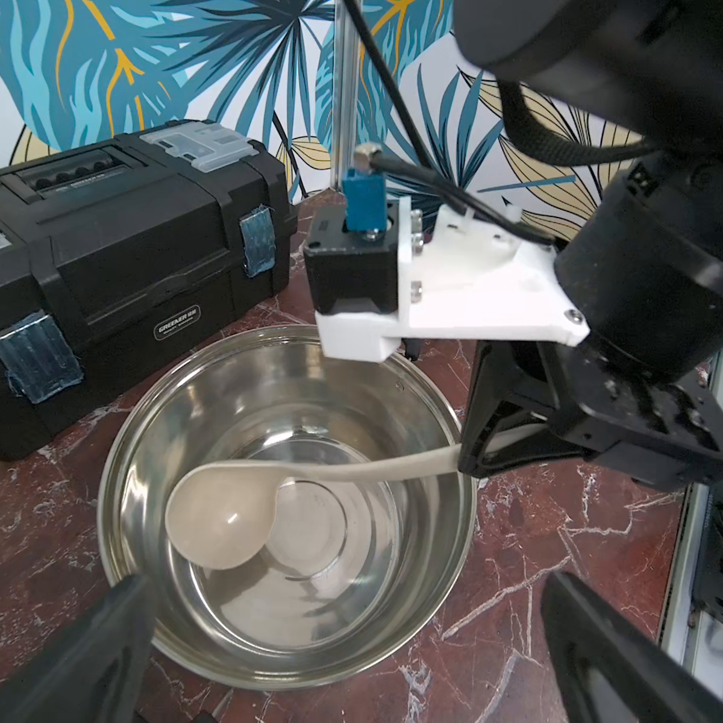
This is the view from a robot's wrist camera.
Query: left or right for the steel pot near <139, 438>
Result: left
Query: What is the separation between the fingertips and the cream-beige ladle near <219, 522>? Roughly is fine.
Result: 25 centimeters
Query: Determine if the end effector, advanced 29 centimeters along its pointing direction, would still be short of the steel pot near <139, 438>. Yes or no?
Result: no
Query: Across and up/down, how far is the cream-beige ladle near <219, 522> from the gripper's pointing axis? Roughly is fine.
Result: left: 10 centimeters and down: 16 centimeters
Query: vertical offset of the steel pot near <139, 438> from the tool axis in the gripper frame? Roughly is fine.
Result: down: 10 centimeters
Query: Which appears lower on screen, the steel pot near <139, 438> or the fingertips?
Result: the fingertips
